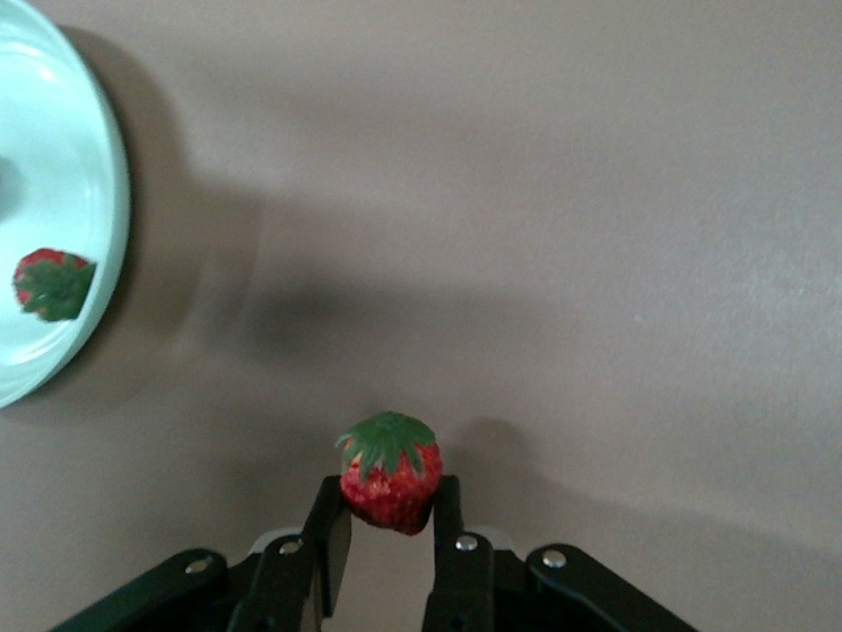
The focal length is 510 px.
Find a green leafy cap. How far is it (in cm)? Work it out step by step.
Location: (378, 440)
Endpoints: (344, 449), (434, 439)
Size in the image = sqrt((434 - 344)^2 + (449 - 439)^2) = 91 px
True size ≈ 2.6 cm
Depth = focal length * true size / size in the image = 510 * 2.6 / 91 = 14.6 cm
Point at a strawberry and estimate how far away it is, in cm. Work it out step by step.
Location: (390, 477)
Endpoints: (370, 523), (401, 415)
Size in the image = sqrt((401 - 370)^2 + (523 - 415)^2) = 112 px
True size ≈ 3.1 cm
Depth = focal length * true size / size in the image = 510 * 3.1 / 112 = 14.1 cm
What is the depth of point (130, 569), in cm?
23.8
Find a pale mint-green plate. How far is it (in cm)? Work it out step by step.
Location: (62, 157)
Endpoints: (64, 38), (64, 364)
Size in the image = 364 - 38 = 326 px
True size ≈ 13.6 cm
Depth = focal length * true size / size in the image = 510 * 13.6 / 326 = 21.3 cm
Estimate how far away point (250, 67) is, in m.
0.22
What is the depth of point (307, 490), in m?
0.21
